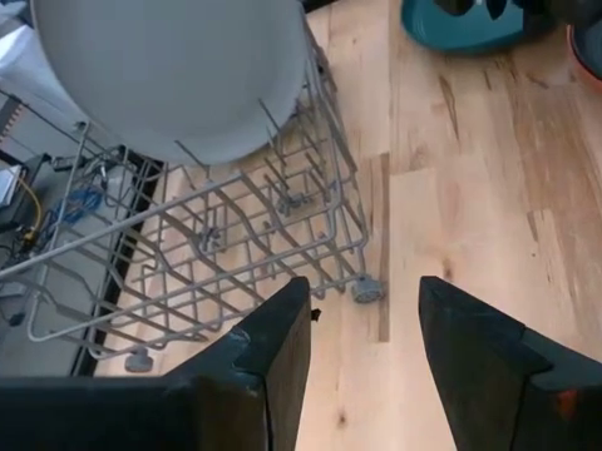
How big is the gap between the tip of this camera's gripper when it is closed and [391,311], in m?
0.23

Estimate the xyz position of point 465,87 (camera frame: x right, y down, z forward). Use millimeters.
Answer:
(173, -145, 414)

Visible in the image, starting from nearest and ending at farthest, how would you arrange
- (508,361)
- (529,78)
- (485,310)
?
(508,361), (485,310), (529,78)

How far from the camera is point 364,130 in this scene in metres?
0.46

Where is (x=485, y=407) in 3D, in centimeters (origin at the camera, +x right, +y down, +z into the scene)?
(3.3, 3.3, 7.0)

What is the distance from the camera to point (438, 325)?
0.298 ft

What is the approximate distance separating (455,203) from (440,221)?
0.070 feet

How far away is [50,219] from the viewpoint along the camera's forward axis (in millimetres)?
2431

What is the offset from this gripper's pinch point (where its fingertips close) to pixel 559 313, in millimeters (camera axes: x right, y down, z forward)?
(162, 41, 159)

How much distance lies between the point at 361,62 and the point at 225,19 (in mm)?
193

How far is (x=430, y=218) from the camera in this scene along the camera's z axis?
0.36 meters

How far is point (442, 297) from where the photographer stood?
91mm

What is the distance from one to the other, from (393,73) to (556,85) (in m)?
0.18

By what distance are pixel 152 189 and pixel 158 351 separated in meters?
0.26

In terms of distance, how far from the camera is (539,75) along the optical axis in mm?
375

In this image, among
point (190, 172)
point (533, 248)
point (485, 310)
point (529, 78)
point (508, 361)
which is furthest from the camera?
point (190, 172)

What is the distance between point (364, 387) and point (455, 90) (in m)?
0.31

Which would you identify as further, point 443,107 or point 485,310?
point 443,107

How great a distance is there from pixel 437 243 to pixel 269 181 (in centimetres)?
19.7

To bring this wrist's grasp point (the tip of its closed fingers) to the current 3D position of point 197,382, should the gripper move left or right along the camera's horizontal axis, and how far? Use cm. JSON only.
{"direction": "left", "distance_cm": 2.7}

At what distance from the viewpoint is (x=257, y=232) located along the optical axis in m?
0.45

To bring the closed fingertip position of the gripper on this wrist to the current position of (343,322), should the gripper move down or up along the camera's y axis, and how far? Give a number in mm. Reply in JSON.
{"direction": "down", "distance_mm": 64}

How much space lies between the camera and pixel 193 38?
0.42 meters

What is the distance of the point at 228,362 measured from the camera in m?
0.06

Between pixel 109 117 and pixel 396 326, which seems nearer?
pixel 396 326

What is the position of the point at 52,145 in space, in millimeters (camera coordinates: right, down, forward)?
(-1759, -565, 2996)

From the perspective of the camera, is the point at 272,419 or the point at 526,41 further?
the point at 526,41
